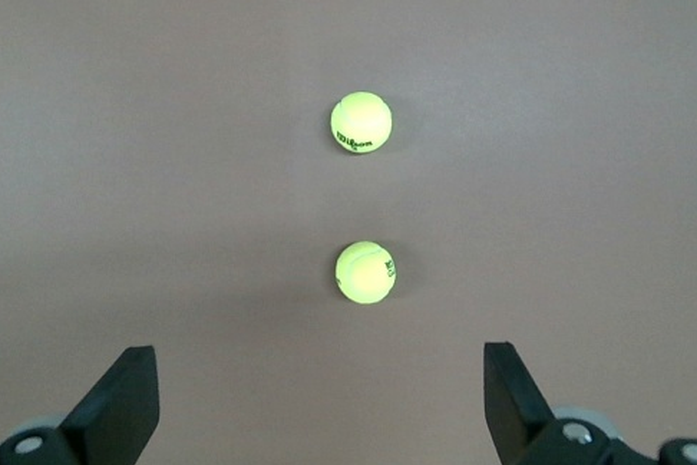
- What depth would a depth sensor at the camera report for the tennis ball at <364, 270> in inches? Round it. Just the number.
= 24
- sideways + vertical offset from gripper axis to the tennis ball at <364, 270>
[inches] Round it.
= 1 to the right, then 5 down
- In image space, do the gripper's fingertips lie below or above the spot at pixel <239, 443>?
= above
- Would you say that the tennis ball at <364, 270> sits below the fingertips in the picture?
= no
